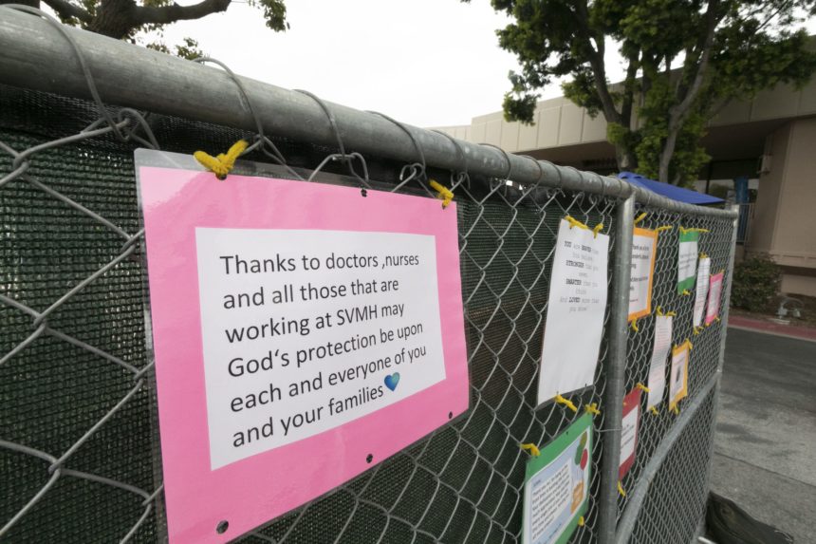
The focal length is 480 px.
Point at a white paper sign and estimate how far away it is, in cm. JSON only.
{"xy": [311, 330], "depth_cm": 42.1}
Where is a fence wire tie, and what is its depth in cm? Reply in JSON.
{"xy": [221, 159], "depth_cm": 38.2}
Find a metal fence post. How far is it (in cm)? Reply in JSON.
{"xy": [615, 369], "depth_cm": 84.9}
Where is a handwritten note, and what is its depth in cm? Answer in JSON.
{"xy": [574, 312], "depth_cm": 75.7}
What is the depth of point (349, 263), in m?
0.45
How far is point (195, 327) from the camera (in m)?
0.37
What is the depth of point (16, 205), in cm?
34.9
